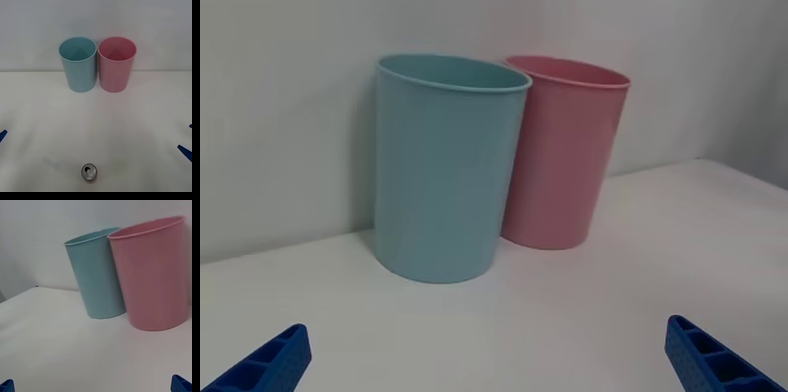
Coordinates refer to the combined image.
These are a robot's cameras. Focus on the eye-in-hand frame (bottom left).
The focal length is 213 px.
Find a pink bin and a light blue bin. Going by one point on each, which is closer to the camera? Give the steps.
Pink bin: at (152, 274), depth ≈ 42.9 cm
Light blue bin: at (96, 274), depth ≈ 54.9 cm
Comparison: 42.9 < 54.9
Answer: pink bin
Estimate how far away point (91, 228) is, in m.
0.68
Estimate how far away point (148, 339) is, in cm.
47.2
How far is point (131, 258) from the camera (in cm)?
42.6
